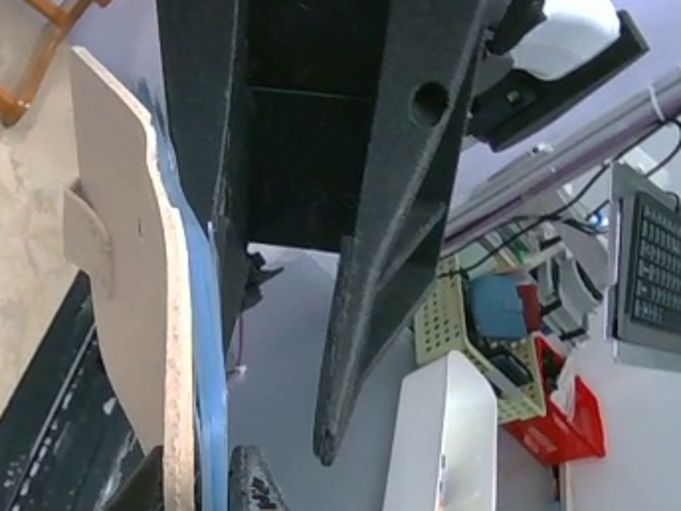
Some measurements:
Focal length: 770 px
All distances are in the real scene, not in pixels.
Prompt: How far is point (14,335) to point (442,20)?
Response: I'd say 52.2 cm.

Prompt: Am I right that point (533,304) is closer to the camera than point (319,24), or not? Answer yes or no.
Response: No

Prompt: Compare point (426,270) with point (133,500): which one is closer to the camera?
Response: Going with point (133,500).

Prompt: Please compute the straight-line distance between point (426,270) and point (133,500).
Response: Somewhere around 12.8 cm.

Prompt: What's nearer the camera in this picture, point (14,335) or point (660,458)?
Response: Point (14,335) is in front.

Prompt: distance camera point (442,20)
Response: The camera is 17.2 cm from point (442,20).

